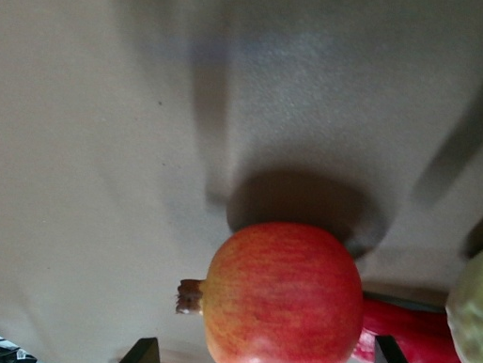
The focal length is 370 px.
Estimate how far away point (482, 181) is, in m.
0.142
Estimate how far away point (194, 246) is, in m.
0.219
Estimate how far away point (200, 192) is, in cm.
17.6
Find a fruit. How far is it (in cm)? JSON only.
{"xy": [280, 305], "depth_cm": 14.4}
